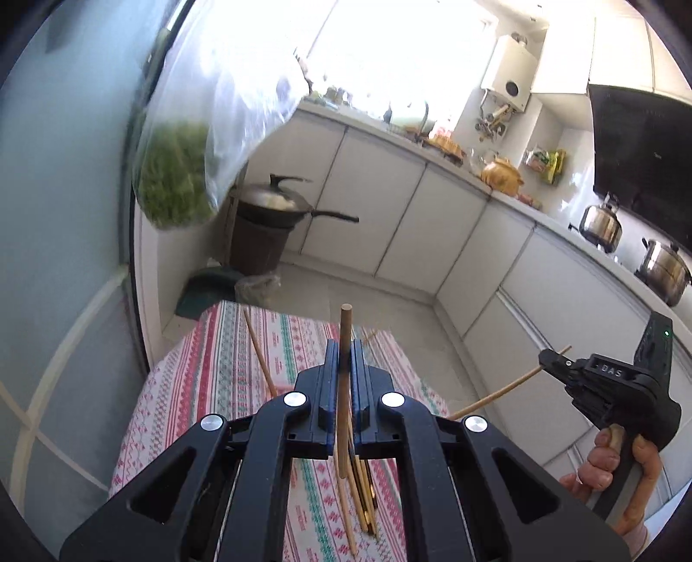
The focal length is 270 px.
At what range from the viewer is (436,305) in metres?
1.51

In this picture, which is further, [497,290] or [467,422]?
[497,290]

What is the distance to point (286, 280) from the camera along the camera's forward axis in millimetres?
1241

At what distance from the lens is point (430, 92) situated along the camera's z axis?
1.45m

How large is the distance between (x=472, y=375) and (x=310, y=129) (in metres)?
1.31

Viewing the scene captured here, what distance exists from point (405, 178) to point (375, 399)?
122.1cm

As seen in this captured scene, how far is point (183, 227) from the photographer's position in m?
0.20

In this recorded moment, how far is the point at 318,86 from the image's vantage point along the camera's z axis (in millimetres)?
1343

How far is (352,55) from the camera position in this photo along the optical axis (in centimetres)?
129.9

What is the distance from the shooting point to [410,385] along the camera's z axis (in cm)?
56.6

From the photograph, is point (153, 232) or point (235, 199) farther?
point (235, 199)

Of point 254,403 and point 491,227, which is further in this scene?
point 491,227

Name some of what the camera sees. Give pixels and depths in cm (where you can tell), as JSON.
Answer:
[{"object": "thin wooden stick", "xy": [510, 385]}, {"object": "red-green-white patterned tablecloth", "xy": [216, 368], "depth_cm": 42.6}]

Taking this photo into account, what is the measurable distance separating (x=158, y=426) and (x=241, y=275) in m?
0.71

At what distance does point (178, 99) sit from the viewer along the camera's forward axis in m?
0.15

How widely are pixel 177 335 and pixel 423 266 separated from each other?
47.69 inches

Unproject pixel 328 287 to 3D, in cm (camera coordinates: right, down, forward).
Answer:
(-8.5, 2.1, 133.2)

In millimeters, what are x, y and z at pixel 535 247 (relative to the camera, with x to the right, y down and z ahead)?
(767, -142, 876)
